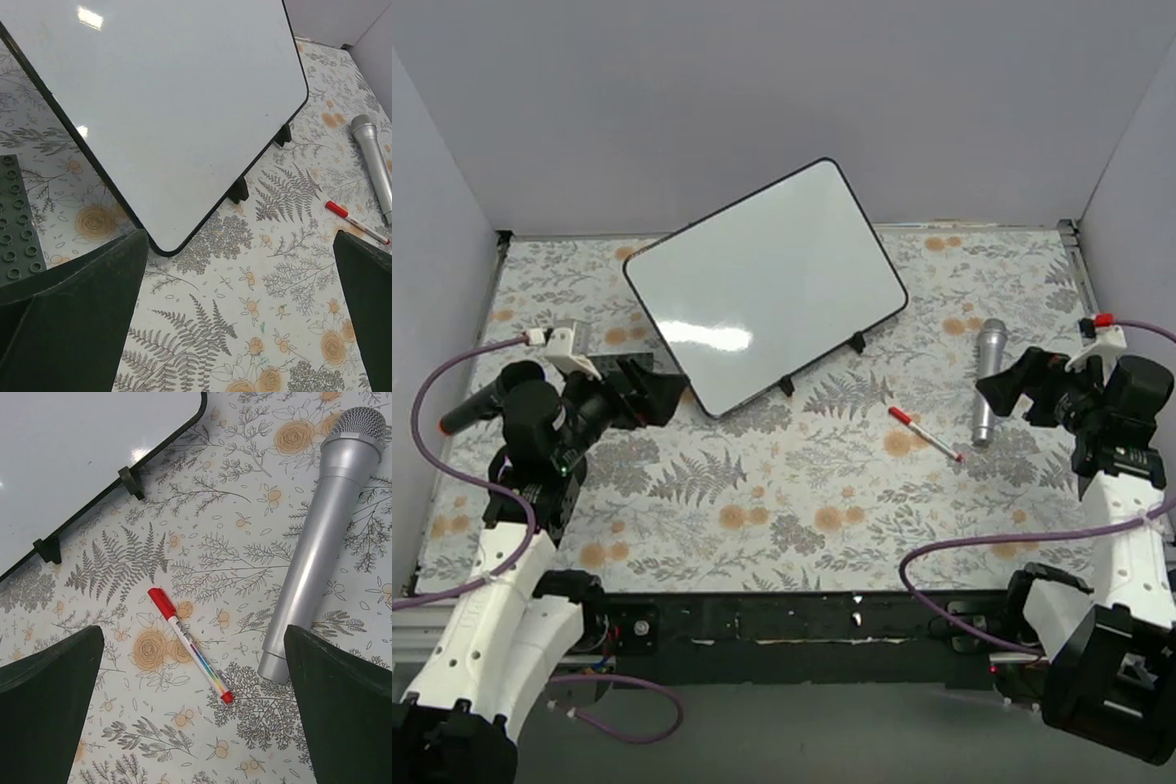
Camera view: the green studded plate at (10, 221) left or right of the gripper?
left
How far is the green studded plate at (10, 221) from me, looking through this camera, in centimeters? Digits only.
29.0
